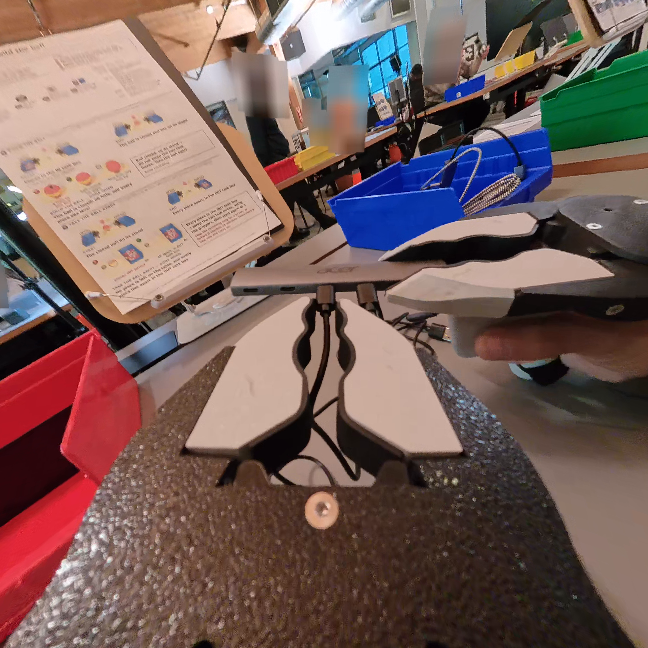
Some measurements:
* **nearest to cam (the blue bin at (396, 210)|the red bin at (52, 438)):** The red bin.
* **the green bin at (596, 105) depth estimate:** 46.8 cm.
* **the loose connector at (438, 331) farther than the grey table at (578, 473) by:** 12.2 cm.
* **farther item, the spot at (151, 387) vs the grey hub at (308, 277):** The spot at (151, 387).
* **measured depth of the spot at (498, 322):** 14.4 cm.
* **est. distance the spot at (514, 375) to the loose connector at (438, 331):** 7.8 cm.
